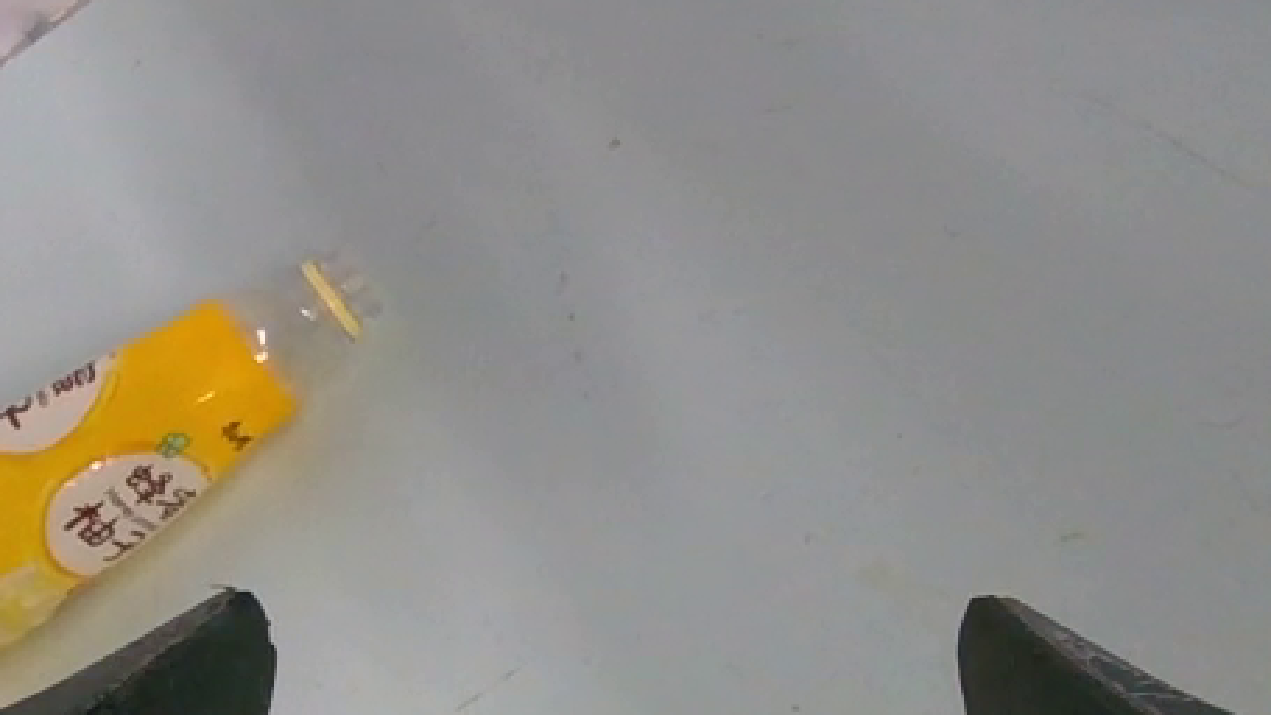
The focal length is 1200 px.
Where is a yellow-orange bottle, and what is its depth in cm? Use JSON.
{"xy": [29, 506], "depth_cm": 37.3}
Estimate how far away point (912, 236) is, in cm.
38.7
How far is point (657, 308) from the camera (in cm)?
40.4
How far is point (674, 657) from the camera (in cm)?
35.9
